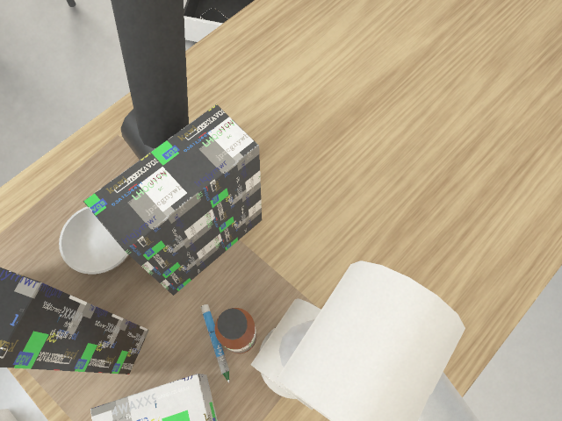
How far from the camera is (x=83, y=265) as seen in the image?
1.938ft

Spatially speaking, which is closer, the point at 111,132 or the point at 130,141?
the point at 130,141

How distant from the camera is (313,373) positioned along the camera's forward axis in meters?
0.203

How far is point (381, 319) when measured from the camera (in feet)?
0.676

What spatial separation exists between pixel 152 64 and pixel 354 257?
0.365 m

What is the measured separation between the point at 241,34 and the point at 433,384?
67.7cm

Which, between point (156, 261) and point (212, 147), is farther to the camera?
point (156, 261)

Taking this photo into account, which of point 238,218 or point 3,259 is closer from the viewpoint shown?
point 238,218

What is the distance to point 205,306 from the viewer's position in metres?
0.578

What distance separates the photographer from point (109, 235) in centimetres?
61.5

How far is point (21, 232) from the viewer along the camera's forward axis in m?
0.617

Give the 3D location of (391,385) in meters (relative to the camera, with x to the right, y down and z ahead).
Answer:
(0.049, 0.077, 0.196)

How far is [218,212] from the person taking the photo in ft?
1.594

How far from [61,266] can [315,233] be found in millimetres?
348

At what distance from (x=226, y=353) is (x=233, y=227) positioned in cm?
16.1

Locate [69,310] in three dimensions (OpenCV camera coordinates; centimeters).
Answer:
(-16.7, 7.9, 35.3)

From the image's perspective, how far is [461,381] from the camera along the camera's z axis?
0.563 meters
